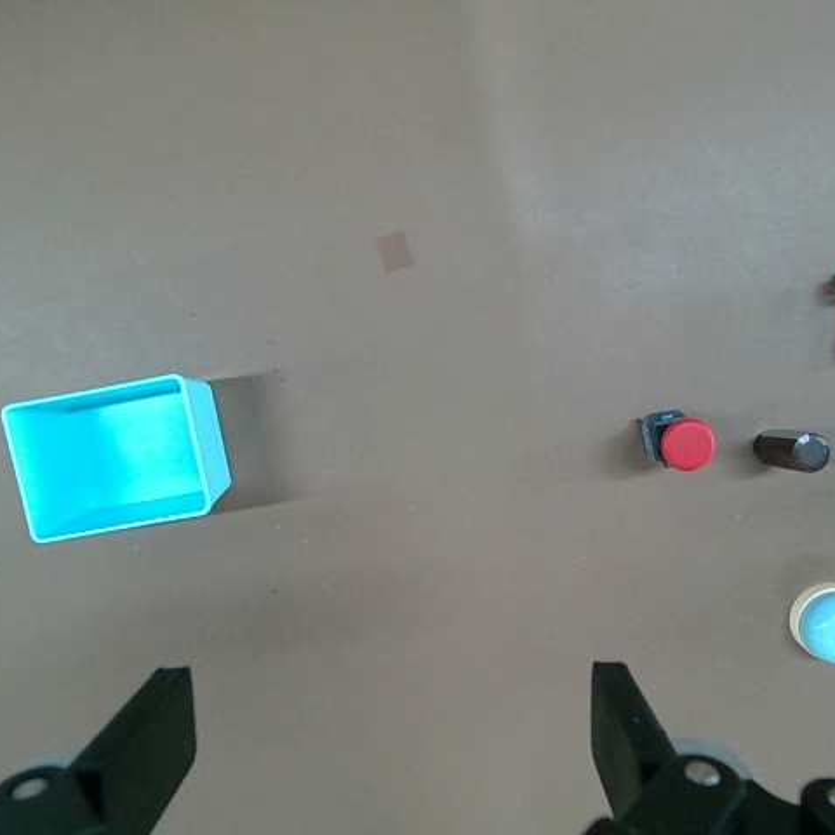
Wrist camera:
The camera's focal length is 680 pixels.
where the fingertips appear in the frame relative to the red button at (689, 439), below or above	Below.
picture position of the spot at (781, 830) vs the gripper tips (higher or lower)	Lower.
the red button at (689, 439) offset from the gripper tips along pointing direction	32.1 centimeters.
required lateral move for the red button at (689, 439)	Right.
